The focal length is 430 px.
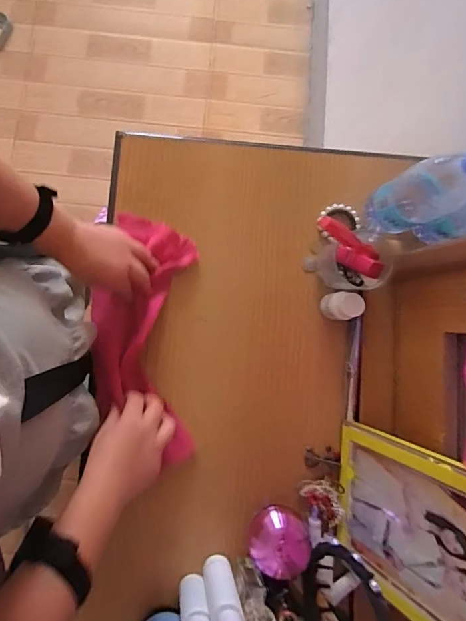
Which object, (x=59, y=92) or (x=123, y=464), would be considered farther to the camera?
(x=59, y=92)

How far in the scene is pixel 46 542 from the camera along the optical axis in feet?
1.44

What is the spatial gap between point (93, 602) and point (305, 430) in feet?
1.12

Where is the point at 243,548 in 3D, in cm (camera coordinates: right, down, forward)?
(0.7, 29.6, 60.4)

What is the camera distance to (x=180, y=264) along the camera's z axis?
56.6 centimetres

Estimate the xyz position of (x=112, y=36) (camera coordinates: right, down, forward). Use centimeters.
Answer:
(-39.1, -89.2, 124.8)

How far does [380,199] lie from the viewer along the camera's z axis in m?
0.56

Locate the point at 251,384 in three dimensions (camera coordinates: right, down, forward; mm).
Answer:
(21, 99, 644)

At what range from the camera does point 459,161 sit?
0.45 meters

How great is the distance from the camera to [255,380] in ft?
2.11

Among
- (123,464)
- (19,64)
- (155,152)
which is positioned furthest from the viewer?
(19,64)

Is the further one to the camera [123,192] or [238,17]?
[238,17]

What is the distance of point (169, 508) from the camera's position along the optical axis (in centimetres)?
61.4

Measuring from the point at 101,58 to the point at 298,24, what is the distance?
2.165 ft

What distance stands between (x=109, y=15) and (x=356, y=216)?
121.6 cm

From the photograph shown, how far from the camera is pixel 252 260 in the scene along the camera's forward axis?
2.026 feet

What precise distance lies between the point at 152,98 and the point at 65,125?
29.0cm

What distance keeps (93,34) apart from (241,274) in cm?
114.8

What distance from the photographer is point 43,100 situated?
1222 millimetres

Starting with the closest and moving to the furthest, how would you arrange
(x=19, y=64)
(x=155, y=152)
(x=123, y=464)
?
1. (x=123, y=464)
2. (x=155, y=152)
3. (x=19, y=64)

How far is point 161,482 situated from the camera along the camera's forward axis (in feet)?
2.04

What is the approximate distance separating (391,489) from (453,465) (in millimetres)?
96
